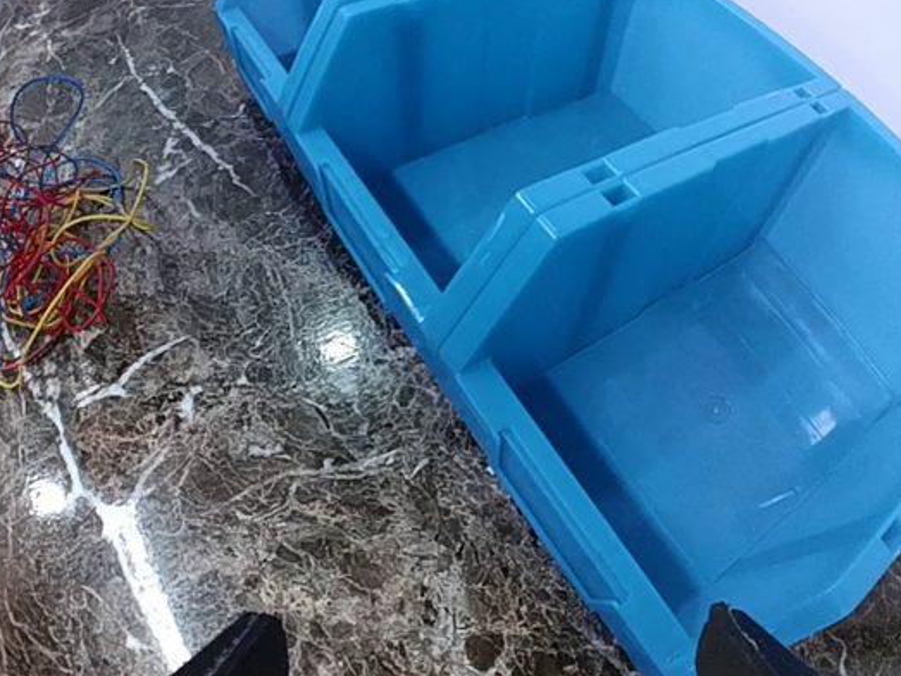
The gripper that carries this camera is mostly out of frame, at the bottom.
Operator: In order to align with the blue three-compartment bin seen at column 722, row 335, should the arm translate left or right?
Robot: Right
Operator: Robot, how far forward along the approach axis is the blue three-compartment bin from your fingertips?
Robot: 8.3 inches
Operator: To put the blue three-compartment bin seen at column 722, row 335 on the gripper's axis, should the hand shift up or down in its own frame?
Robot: Down
